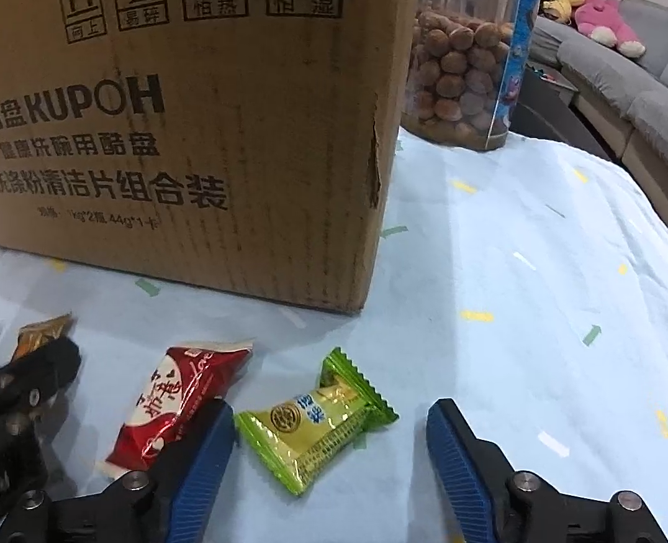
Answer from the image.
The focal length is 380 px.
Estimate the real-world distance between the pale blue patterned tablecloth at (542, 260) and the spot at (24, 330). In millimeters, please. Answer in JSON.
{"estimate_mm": 255}
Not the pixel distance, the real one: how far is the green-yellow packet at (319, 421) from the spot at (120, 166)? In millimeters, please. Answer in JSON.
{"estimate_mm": 106}
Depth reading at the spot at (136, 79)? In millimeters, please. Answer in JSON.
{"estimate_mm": 88}
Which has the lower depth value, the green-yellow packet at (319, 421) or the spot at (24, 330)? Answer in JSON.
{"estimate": "green-yellow packet at (319, 421)"}
